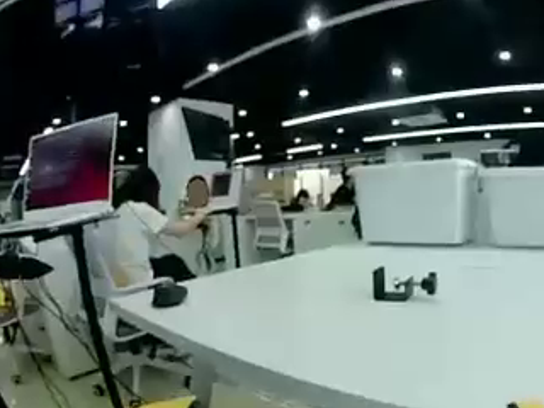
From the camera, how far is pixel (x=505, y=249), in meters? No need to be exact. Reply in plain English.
Looking through the camera, pixel (x=505, y=249) is about 0.87 meters away.

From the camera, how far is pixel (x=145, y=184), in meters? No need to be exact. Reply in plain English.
Looking through the camera, pixel (x=145, y=184) is about 1.89 meters away.

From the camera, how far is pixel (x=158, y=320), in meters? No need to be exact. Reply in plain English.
Looking through the camera, pixel (x=158, y=320) is about 0.54 meters away.

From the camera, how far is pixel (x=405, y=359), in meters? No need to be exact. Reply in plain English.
Looking through the camera, pixel (x=405, y=359) is about 0.32 meters away.

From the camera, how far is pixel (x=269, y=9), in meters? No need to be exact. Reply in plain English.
Looking through the camera, pixel (x=269, y=9) is about 3.38 meters away.

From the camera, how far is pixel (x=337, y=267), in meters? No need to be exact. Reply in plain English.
Looking through the camera, pixel (x=337, y=267) is about 0.86 meters away.

